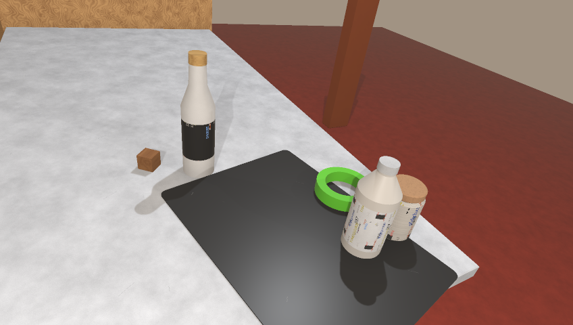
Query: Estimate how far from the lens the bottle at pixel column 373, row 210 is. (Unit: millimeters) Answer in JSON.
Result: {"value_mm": 489}
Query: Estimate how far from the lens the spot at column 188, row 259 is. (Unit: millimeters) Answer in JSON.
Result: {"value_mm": 499}
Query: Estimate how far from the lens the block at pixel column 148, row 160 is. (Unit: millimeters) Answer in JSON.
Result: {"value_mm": 640}
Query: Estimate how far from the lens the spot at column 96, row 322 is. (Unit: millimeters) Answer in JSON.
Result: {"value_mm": 406}
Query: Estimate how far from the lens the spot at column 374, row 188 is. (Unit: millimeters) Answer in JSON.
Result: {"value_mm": 483}
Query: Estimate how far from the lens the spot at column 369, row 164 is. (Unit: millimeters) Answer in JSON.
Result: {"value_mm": 2209}
